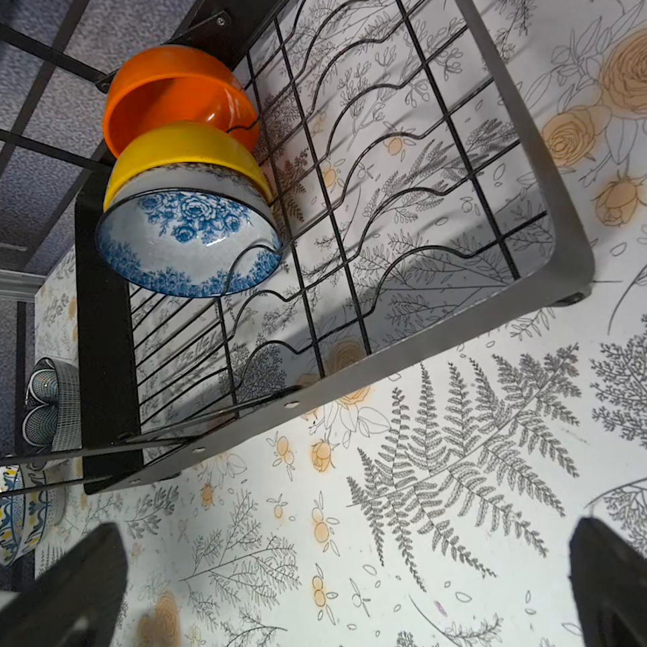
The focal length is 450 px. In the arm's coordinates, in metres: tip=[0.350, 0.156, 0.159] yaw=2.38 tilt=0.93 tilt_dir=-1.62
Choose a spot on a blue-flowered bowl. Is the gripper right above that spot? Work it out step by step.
Blue-flowered bowl: at (188, 237)
Where the gripper would land: (566, 460)
Gap right in the image ≈ -0.249 m
Gap up in the image ≈ 0.135 m
Image right, in the arm's axes = (cos(yaw), sin(yaw)) = (cos(2.38), sin(2.38)) = (-0.724, 0.690)
Image up, in the arm's axes = (-sin(yaw), cos(yaw)) = (-0.690, -0.724)
Move = gap right · image right + gap up · image up = -0.249 · (-0.724, 0.690) + 0.135 · (-0.690, -0.724) = (0.087, -0.270) m
New position = tip + move = (0.350, 0.156) + (0.087, -0.270) = (0.437, -0.114) m
Distance to move = √(0.087² + (-0.270)²) = 0.284 m
Lined up (within 0.02 m)? 0.284 ≥ 0.02, so no
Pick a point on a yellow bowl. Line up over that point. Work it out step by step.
Yellow bowl: at (184, 142)
Where the gripper would land: (566, 460)
Gap right in the image ≈ -0.178 m
Gap up in the image ≈ 0.168 m
Image right, in the arm's axes = (cos(yaw), sin(yaw)) = (cos(2.38), sin(2.38)) = (-0.724, 0.690)
Image up, in the arm's axes = (-sin(yaw), cos(yaw)) = (-0.690, -0.724)
Move = gap right · image right + gap up · image up = -0.178 · (-0.724, 0.690) + 0.168 · (-0.690, -0.724) = (0.013, -0.244) m
New position = tip + move = (0.350, 0.156) + (0.013, -0.244) = (0.363, -0.088) m
Distance to move = √(0.013² + (-0.244)²) = 0.244 m
Lined up already (within 0.02 m)? 0.244 ≥ 0.02, so no
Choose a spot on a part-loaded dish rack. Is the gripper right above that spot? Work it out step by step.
Part-loaded dish rack: at (425, 212)
Where the gripper would land: (566, 460)
Gap right in the image ≈ -0.066 m
Gap up in the image ≈ 0.125 m
Image right, in the arm's axes = (cos(yaw), sin(yaw)) = (cos(2.38), sin(2.38)) = (-0.724, 0.690)
Image up, in the arm's axes = (-sin(yaw), cos(yaw)) = (-0.690, -0.724)
Move = gap right · image right + gap up · image up = -0.066 · (-0.724, 0.690) + 0.125 · (-0.690, -0.724) = (-0.038, -0.136) m
New position = tip + move = (0.350, 0.156) + (-0.038, -0.136) = (0.312, 0.020) m
Distance to move = √((-0.038)² + (-0.136)²) = 0.141 m
Lined up (within 0.02 m)? 0.141 ≥ 0.02, so no
